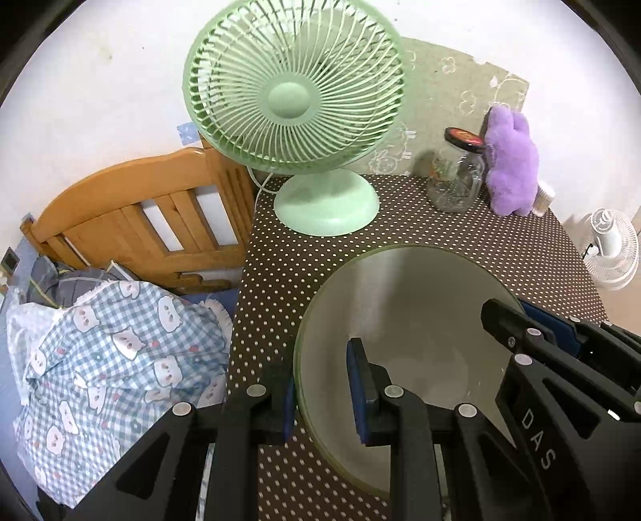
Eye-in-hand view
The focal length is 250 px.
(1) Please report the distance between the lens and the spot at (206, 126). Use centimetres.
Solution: 19.5
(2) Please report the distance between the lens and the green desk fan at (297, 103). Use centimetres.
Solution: 16.2
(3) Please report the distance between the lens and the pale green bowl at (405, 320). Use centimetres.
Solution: 14.1
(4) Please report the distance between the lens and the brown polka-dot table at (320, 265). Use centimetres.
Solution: 32.4
